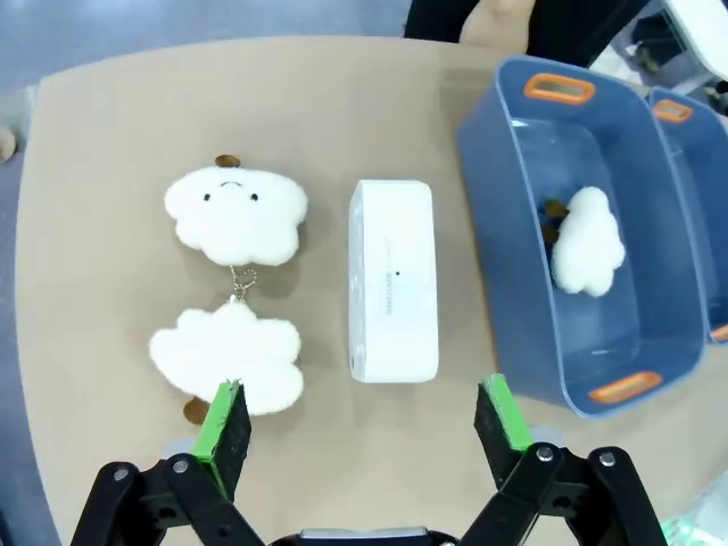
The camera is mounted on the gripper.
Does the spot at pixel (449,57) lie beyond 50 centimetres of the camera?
no

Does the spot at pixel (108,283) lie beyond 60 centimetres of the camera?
no

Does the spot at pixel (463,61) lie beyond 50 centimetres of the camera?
no

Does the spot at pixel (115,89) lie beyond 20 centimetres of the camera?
yes

